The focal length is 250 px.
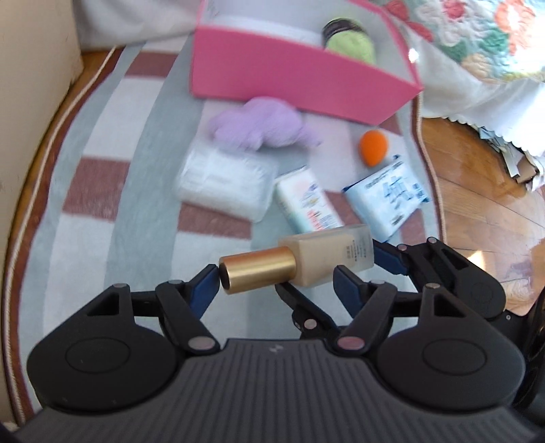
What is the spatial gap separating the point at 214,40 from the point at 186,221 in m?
0.187

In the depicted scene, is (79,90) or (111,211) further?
(79,90)

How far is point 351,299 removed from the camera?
0.366ft

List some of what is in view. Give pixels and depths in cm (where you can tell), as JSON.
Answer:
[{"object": "foundation bottle", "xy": [327, 252], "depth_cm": 14.8}, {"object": "clear cotton swab box", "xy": [224, 184]}, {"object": "pink box", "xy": [289, 78], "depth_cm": 27.4}, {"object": "striped rug", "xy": [102, 204], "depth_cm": 21.9}, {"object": "wet wipes pack", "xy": [385, 197], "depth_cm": 30.5}, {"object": "orange sponge", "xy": [373, 146], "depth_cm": 31.9}]

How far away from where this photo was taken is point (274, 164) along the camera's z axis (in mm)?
272

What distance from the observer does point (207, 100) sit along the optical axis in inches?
11.96

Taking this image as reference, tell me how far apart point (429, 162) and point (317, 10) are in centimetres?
34.4

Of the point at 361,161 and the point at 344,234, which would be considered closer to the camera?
the point at 344,234

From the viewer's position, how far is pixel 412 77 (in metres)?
0.278

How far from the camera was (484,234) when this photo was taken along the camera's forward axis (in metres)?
0.405

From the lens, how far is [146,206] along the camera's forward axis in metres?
0.234

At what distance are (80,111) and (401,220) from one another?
1.461 feet

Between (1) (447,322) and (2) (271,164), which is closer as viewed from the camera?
(1) (447,322)

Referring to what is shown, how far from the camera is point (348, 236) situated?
0.155 meters

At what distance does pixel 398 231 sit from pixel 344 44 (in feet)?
0.945

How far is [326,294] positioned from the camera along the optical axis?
0.840 ft

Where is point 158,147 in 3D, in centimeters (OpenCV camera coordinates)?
(-13.1, -7.1, 26.0)

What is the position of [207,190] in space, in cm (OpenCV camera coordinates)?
(-6.4, -1.9, 23.8)
